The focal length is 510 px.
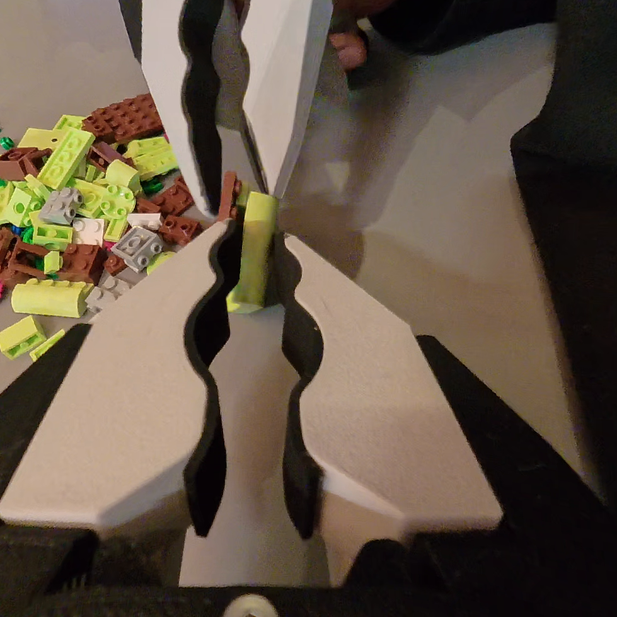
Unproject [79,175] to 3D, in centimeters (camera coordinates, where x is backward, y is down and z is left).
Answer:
(-23.3, -6.5, 11.2)

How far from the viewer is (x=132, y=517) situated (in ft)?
0.21

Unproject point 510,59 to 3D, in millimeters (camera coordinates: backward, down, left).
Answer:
(-265, -128, -101)

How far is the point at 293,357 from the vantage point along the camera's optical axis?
111 millimetres

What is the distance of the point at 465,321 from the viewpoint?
0.19 m

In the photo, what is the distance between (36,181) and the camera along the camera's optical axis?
0.722ft

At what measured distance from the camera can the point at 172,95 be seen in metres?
0.16

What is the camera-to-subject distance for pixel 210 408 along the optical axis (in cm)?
7.9

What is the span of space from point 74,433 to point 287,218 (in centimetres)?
16.5

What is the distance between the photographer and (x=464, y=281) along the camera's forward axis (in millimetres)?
201

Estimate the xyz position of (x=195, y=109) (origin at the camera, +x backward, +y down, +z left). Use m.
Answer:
(-0.161, -0.065, 0.038)

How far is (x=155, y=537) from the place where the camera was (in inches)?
2.68

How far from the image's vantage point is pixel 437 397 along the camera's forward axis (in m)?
0.09

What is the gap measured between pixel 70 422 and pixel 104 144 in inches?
7.80
